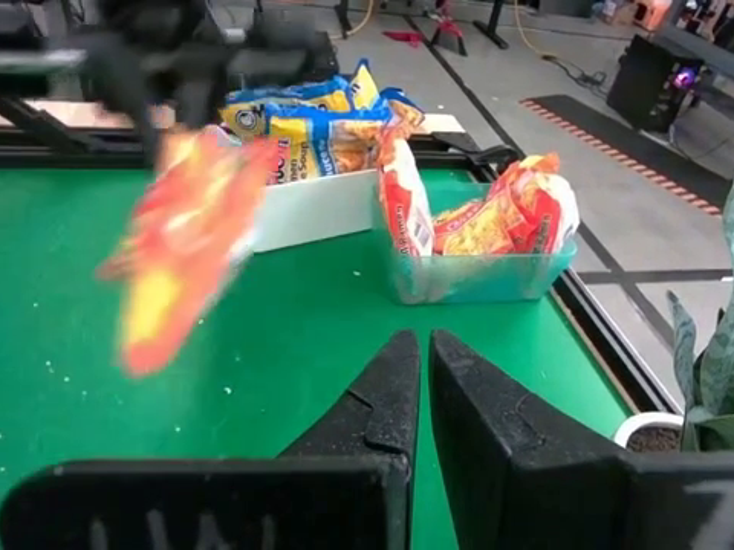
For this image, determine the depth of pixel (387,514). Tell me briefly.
Close to 37 mm.
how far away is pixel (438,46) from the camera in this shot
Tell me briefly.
4046 mm from the camera.
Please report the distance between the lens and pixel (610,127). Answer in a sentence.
I'd say 3184 mm.
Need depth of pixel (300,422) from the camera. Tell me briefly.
Maybe 373 mm.
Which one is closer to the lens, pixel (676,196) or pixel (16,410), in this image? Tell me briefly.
Pixel (16,410), by the look of it.
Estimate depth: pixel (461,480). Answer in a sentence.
The camera is 79 mm from pixel (461,480).
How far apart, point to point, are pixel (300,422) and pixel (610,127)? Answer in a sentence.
I get 3427 mm.
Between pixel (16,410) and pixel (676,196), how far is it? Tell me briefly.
Best guess: 2949 mm.
